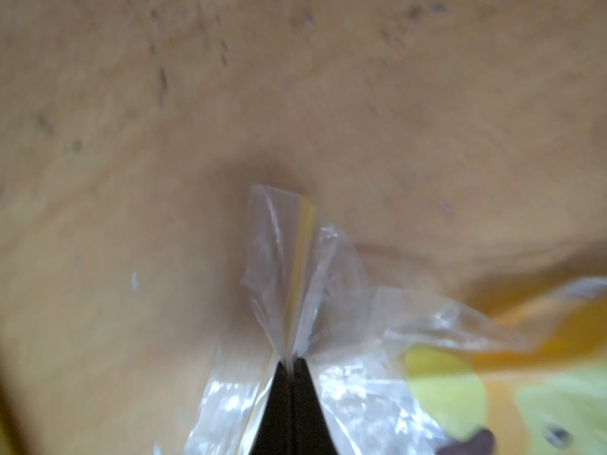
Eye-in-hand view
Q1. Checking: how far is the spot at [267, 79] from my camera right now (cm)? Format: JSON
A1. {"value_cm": 9.0}

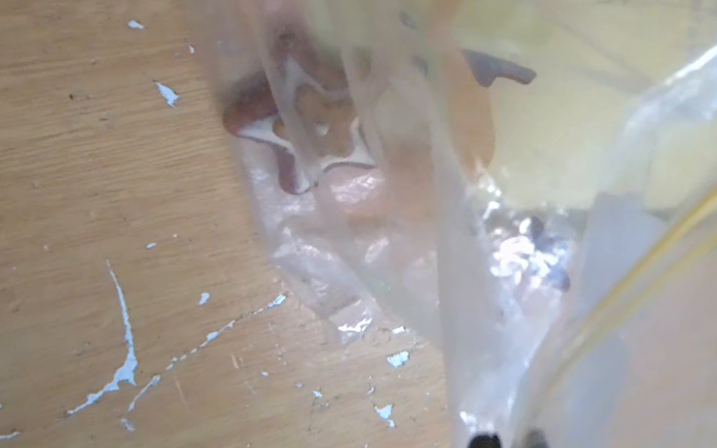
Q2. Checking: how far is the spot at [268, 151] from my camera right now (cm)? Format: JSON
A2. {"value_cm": 20.6}

